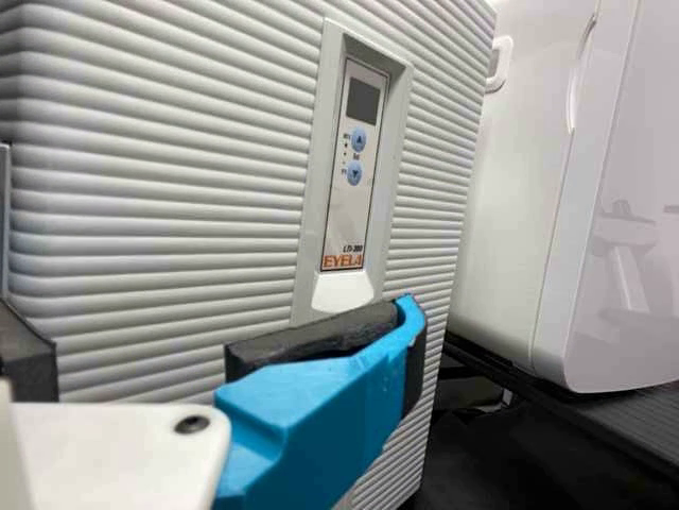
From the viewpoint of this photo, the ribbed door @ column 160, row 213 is 0.197 m away.
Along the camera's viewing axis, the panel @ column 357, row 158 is 0.292 m out.
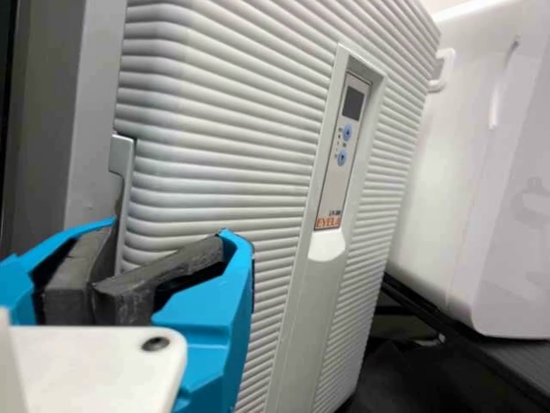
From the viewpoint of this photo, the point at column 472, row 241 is 0.431 m away.
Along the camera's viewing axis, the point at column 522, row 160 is 0.403 m out.
